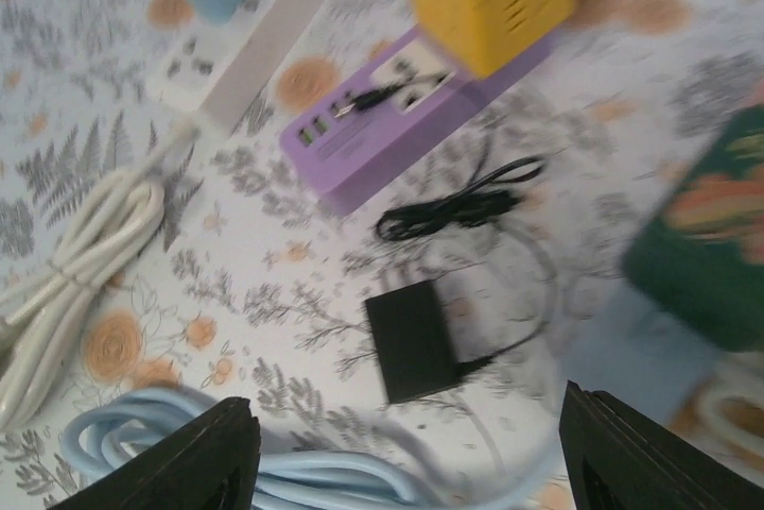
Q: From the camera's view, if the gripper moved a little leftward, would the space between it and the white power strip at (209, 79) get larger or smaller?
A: Smaller
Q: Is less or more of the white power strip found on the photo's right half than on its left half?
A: Less
